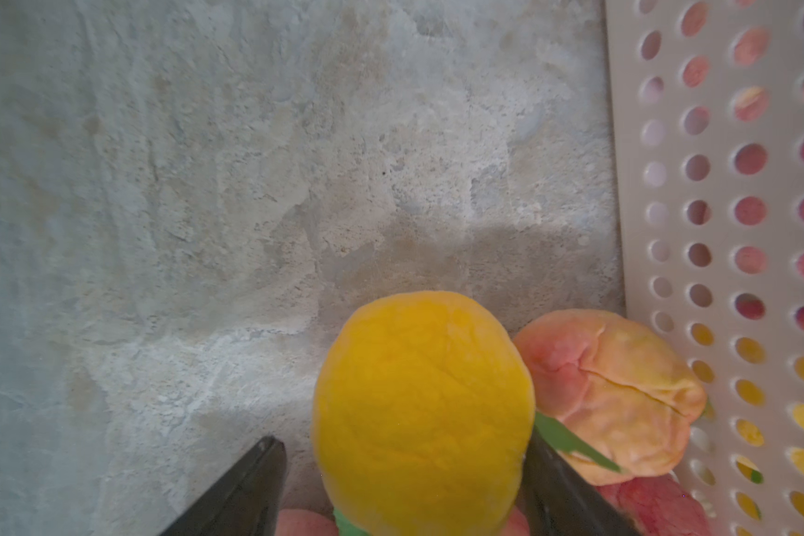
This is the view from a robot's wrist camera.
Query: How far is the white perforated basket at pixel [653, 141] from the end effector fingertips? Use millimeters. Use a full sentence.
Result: Measured at the fingertips, my distance to the white perforated basket at pixel [653, 141] is 138 millimeters.
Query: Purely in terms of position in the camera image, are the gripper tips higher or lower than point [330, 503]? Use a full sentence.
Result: In the camera image, the gripper tips appear higher than point [330, 503].
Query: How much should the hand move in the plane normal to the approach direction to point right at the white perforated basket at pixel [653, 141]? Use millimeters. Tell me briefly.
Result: Shift 95 millimeters right and 75 millimeters up.
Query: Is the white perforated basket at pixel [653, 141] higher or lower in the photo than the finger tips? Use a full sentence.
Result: In the photo, the white perforated basket at pixel [653, 141] appears higher than the finger tips.
